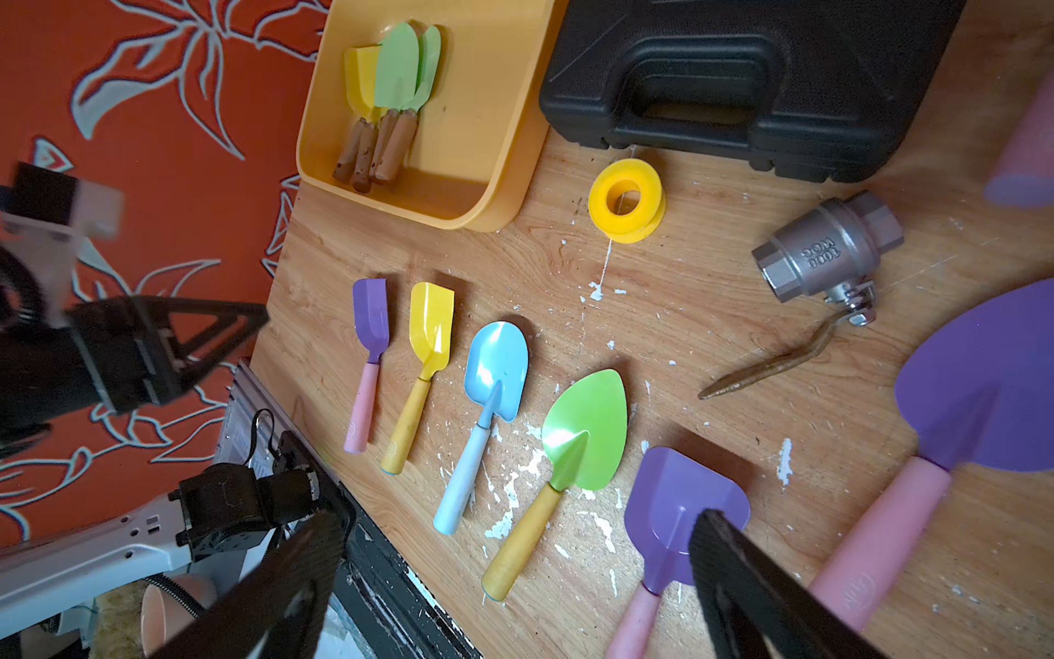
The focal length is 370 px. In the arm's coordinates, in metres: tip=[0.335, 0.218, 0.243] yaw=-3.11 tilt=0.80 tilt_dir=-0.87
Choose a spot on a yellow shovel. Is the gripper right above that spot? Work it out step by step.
Yellow shovel: pixel (430, 298)
Spot straight below the gripper: (675, 428)
Error right in the image ≈ -0.243 m
Error up in the image ≈ 0.116 m
Image right, in the arm's axes = (cos(yaw), sin(yaw)) = (cos(-3.11), sin(-3.11)) = (-1.000, -0.032)
Image up, in the arm's axes = (-sin(yaw), cos(yaw)) = (0.032, -1.000)
Move = error right × image right + error up × image up = -0.243 × (-1.000, -0.032) + 0.116 × (0.032, -1.000) = (0.247, -0.108) m
Target = tip + move = (0.335, 0.218) + (0.247, -0.108) = (0.582, 0.110) m
Distance to move = √(0.247² + (-0.108)²) = 0.270 m
Lined up (within 0.02 m)? 0.270 ≥ 0.02, so no
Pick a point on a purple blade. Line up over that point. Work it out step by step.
Purple blade: pixel (368, 291)
Spot straight below the gripper: (675, 428)
Error right in the image ≈ -0.352 m
Error up in the image ≈ 0.135 m
Image right, in the arm's axes = (cos(yaw), sin(yaw)) = (cos(-3.11), sin(-3.11)) = (-1.000, -0.032)
Image up, in the arm's axes = (-sin(yaw), cos(yaw)) = (0.032, -1.000)
Move = error right × image right + error up × image up = -0.352 × (-1.000, -0.032) + 0.135 × (0.032, -1.000) = (0.356, -0.124) m
Target = tip + move = (0.335, 0.218) + (0.356, -0.124) = (0.691, 0.094) m
Distance to move = √(0.356² + (-0.124)²) = 0.377 m
Lined up before moving (within 0.02 m)? 0.377 ≥ 0.02, so no
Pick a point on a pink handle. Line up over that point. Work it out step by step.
Pink handle: pixel (858, 575)
Spot straight below the gripper: (675, 428)
Error right in the image ≈ 0.095 m
Error up in the image ≈ -0.063 m
Image right, in the arm's axes = (cos(yaw), sin(yaw)) = (cos(-3.11), sin(-3.11)) = (-1.000, -0.032)
Image up, in the arm's axes = (-sin(yaw), cos(yaw)) = (0.032, -1.000)
Move = error right × image right + error up × image up = 0.095 × (-1.000, -0.032) + (-0.063) × (0.032, -1.000) = (-0.097, 0.060) m
Target = tip + move = (0.335, 0.218) + (-0.097, 0.060) = (0.238, 0.278) m
Distance to move = √((-0.097)² + 0.060²) = 0.114 m
Lined up before moving (within 0.02 m)? 0.114 ≥ 0.02, so no
